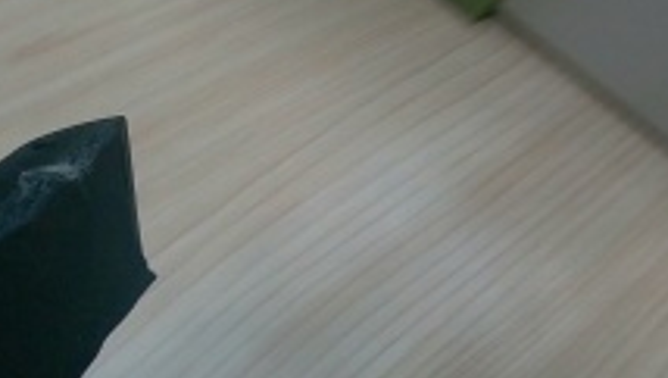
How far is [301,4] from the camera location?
259 mm

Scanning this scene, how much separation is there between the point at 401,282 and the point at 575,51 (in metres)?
0.099

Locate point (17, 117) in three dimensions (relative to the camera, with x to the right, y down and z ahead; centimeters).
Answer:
(-10.7, -2.5, 23.7)

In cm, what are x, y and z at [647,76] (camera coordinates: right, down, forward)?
(9.6, -3.4, 19.8)

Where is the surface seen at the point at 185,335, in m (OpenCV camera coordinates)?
(-0.039, 0.039, 0.190)

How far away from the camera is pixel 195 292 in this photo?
0.647 ft

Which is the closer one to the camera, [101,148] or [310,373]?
[101,148]

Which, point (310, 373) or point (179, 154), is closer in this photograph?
point (310, 373)

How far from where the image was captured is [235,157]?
22.1 cm

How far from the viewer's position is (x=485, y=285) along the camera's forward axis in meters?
0.190

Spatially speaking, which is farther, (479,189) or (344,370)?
(479,189)

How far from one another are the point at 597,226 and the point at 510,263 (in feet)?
0.097

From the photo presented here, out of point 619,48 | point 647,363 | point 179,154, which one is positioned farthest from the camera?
point 179,154

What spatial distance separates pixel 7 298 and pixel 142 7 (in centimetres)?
21.9

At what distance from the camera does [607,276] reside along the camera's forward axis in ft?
0.617

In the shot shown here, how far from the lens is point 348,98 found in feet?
0.758

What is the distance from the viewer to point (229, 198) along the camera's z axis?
0.213 m

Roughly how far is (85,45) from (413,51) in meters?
0.121

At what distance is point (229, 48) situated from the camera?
24.8 cm

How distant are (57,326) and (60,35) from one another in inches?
8.30

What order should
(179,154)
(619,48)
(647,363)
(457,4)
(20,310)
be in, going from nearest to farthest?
(20,310) < (647,363) < (619,48) < (179,154) < (457,4)

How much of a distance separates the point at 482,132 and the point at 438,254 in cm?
4.7

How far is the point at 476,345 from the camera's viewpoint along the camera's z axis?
181mm
